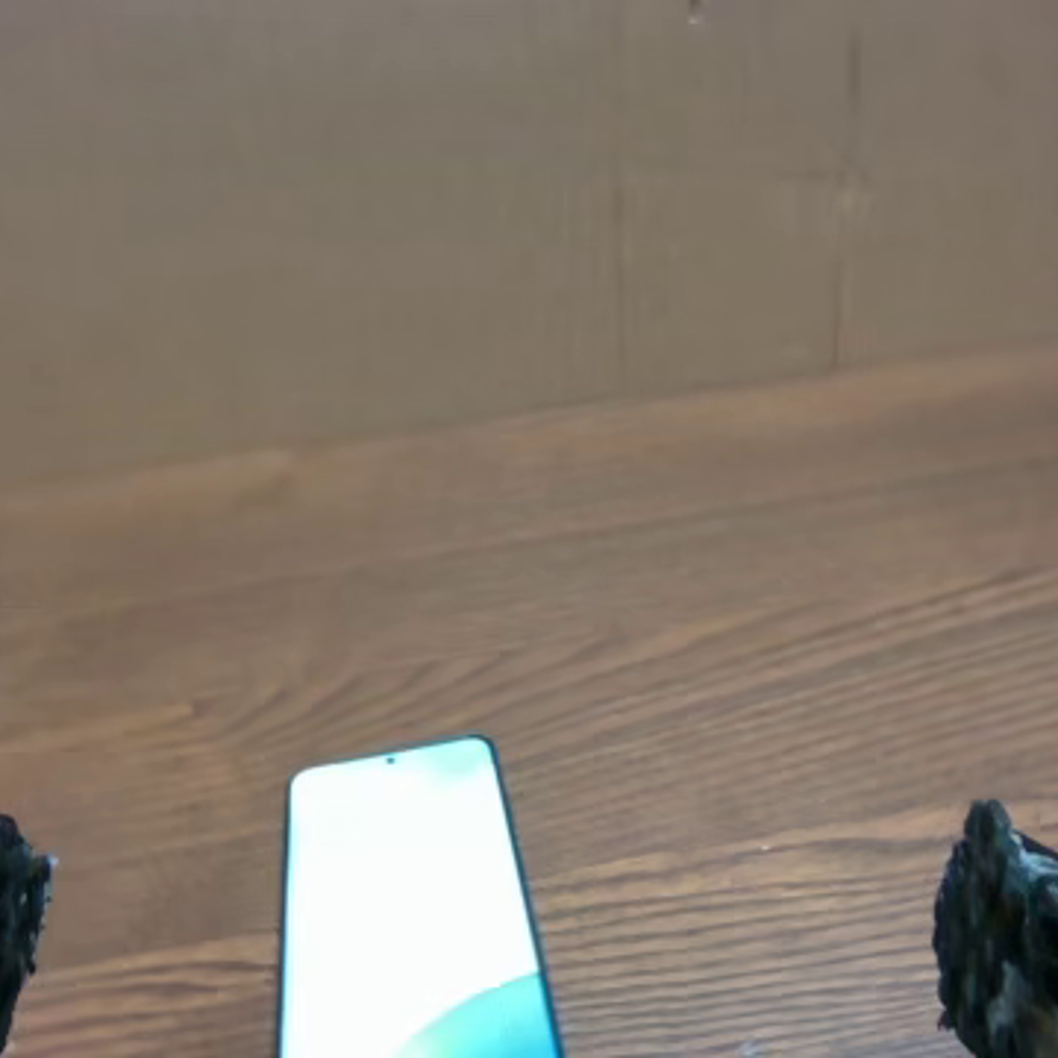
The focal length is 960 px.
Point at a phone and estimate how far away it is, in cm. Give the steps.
Location: (412, 938)
Opposite edges: (283, 897), (527, 897)
Apparent size = 527 - 283 = 244 px
Real size ≈ 7.6 cm
Distance from the camera = focal length * real size / apparent size = 960 * 7.6 / 244 = 29.9 cm
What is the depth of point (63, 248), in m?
0.55
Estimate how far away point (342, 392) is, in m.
0.61
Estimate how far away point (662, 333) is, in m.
0.62
